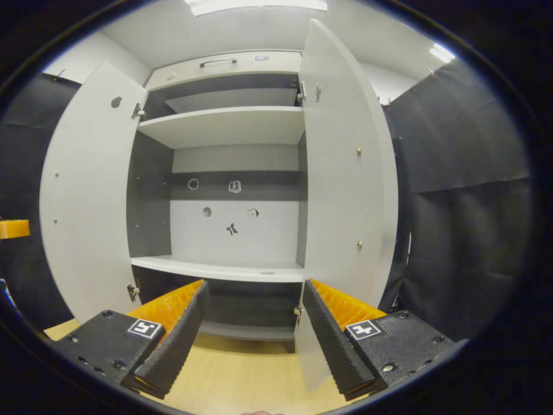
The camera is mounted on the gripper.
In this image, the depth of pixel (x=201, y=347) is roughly 0.437m.
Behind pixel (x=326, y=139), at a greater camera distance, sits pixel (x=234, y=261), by 0.371m.
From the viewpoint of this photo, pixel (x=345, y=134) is 0.191m away.
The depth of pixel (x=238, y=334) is 0.430m.
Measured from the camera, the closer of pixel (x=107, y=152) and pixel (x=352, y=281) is pixel (x=352, y=281).
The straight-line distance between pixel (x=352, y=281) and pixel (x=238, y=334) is 0.482m.
